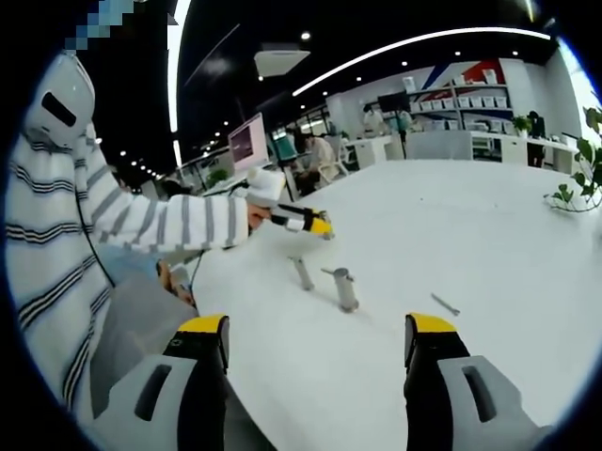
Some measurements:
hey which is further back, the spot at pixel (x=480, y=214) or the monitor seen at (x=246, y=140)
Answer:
The monitor seen at (x=246, y=140) is more distant.
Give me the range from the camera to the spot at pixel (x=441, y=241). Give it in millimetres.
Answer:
Estimated at 313 millimetres.
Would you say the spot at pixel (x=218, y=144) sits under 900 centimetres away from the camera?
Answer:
Yes
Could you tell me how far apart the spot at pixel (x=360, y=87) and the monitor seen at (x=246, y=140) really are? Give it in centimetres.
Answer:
Around 556.8 centimetres, point to point.
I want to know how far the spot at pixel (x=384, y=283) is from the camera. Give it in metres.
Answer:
That's 0.277 metres.
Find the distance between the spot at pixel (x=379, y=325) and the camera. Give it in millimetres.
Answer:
It's roughly 214 millimetres from the lens.
